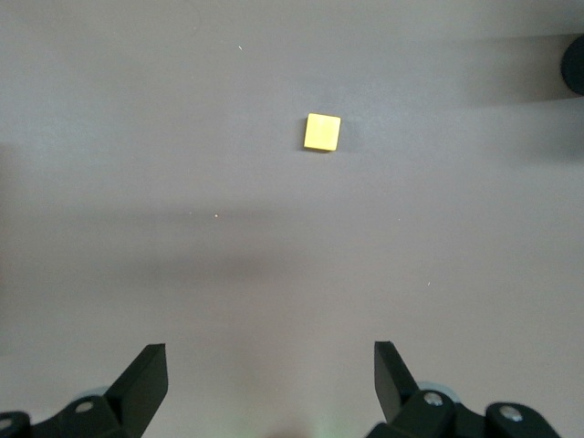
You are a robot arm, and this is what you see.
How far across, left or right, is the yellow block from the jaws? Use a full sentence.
To be in line with the yellow block, the fingertips should slide 61 millimeters right.
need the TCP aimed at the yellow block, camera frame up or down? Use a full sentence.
To point straight at the yellow block, the robot's hand shifts in its camera picture up.
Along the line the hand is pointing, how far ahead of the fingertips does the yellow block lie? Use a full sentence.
The along-axis distance from the fingertips to the yellow block works out to 415 millimeters.
